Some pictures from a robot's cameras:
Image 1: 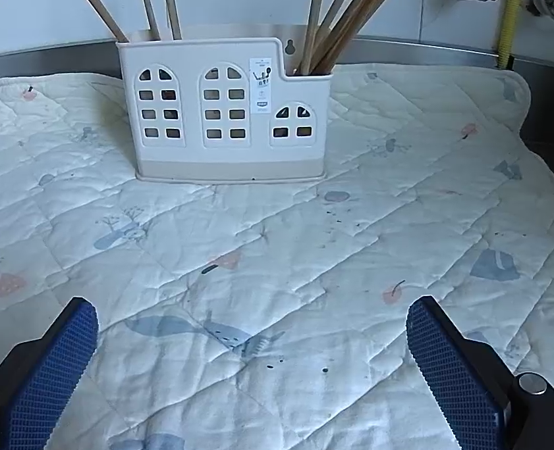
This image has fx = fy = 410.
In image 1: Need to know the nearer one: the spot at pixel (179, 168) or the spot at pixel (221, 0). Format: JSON {"result": "spot at pixel (179, 168)"}
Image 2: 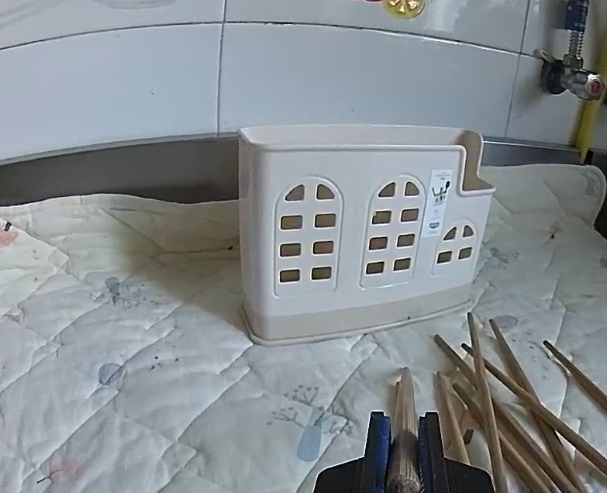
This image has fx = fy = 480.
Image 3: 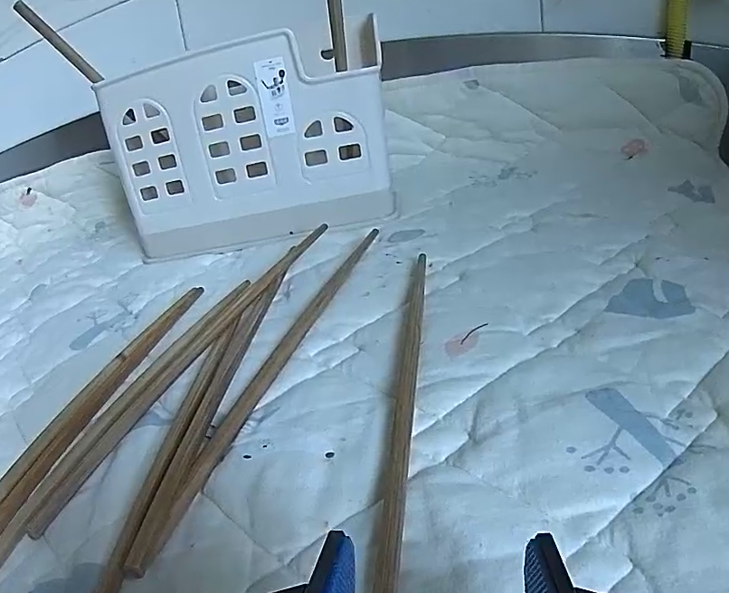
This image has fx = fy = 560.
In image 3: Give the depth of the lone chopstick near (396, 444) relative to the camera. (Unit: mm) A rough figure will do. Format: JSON {"result_mm": 186}
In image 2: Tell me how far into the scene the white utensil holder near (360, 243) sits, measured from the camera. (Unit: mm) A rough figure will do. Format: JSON {"result_mm": 324}
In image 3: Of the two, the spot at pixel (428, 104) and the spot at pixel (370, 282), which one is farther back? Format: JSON {"result": "spot at pixel (428, 104)"}
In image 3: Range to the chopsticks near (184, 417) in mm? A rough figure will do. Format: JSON {"result_mm": 223}
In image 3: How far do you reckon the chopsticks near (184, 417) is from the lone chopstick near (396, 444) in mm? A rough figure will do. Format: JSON {"result_mm": 95}
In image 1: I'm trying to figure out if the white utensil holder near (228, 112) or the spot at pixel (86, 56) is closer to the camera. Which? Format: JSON {"result": "white utensil holder near (228, 112)"}
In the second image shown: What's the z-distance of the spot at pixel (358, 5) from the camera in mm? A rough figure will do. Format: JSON {"result_mm": 427}
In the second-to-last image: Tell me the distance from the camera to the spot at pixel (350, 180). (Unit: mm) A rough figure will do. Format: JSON {"result_mm": 300}
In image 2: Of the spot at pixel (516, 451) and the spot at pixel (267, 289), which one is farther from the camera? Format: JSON {"result": "spot at pixel (267, 289)"}
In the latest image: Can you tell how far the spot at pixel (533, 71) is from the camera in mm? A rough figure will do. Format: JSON {"result_mm": 437}
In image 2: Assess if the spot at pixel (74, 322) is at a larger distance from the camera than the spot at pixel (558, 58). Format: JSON {"result": false}
